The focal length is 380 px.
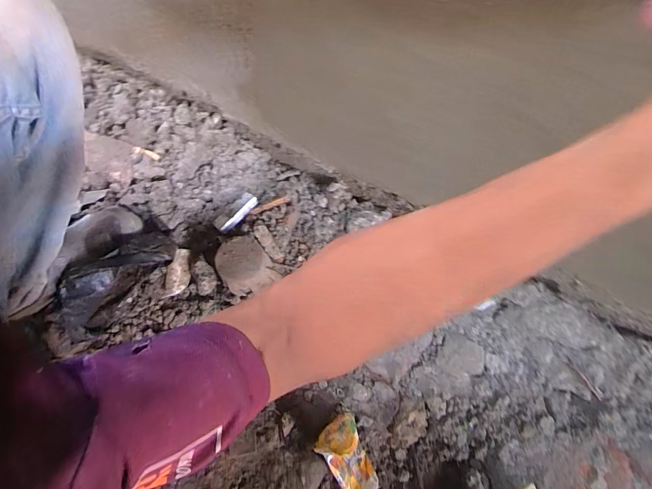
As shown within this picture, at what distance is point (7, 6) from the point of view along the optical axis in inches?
11.43

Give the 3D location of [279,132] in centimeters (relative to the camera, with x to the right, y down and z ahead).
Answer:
(-7.0, -16.9, 56.1)

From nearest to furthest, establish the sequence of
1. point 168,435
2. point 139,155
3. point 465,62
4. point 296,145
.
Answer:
1. point 168,435
2. point 465,62
3. point 296,145
4. point 139,155

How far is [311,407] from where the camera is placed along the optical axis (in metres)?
0.580

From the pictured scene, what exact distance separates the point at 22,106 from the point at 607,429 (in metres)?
0.877

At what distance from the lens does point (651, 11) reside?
19.6 centimetres

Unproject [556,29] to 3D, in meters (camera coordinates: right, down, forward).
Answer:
(0.149, -0.140, 0.247)

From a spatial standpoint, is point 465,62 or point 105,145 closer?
point 465,62

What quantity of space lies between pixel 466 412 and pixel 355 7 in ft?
1.926

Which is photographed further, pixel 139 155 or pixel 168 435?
pixel 139 155

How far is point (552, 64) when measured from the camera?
27.0 cm

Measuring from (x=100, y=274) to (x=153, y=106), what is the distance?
0.315 metres

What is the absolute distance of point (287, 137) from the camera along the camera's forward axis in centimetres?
56.5

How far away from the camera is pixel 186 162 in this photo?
0.664 meters

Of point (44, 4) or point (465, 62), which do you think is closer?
point (465, 62)

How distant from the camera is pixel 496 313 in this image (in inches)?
25.42

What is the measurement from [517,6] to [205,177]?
1.826ft

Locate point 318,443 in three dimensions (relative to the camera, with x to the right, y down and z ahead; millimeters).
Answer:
(-12, 283, 537)

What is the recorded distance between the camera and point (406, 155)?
45.3 cm

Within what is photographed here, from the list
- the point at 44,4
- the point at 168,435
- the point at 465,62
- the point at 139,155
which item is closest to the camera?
the point at 168,435

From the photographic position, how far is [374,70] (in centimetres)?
36.0

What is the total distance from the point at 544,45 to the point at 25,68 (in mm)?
412

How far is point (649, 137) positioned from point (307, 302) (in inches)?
6.93
